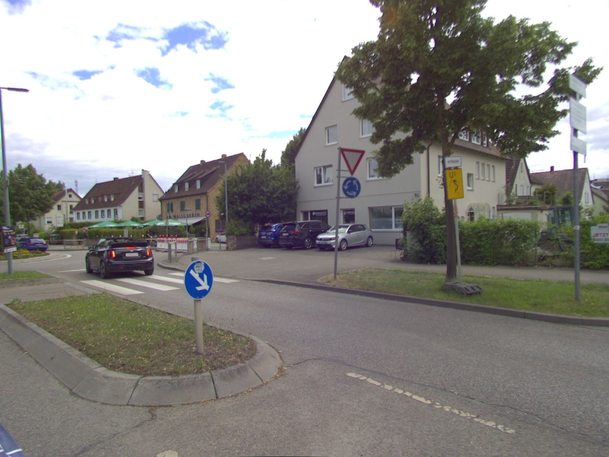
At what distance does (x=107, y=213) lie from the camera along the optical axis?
66338mm

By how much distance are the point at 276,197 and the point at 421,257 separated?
48.3 feet

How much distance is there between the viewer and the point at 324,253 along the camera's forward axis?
63.0 ft

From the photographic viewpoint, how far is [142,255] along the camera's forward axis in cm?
1308

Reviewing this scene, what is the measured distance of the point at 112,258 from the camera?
1250 centimetres

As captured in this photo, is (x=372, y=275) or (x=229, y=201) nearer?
(x=372, y=275)

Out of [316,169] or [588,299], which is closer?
[588,299]

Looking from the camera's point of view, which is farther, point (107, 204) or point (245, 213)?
point (107, 204)

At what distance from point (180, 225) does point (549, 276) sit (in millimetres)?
42696

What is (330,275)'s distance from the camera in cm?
1132

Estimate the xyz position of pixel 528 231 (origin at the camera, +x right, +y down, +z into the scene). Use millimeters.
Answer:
(7013, 98, 12340)

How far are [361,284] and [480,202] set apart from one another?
20702 millimetres

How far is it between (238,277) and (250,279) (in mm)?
733

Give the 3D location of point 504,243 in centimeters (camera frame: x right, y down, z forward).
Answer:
(673, 47, 1320)

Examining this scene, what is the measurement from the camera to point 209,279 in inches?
465

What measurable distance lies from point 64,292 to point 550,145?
12536 millimetres

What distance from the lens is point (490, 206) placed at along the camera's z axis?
27078 mm

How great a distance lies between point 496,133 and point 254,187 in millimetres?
19106

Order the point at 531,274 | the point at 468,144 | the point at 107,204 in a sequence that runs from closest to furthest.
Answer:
1. the point at 531,274
2. the point at 468,144
3. the point at 107,204

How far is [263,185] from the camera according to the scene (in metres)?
27.0

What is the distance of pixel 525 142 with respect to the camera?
932 centimetres

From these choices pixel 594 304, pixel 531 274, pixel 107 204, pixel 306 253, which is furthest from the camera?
pixel 107 204

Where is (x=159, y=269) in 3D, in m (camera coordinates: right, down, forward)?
(-6.01, 1.64, 15.43)
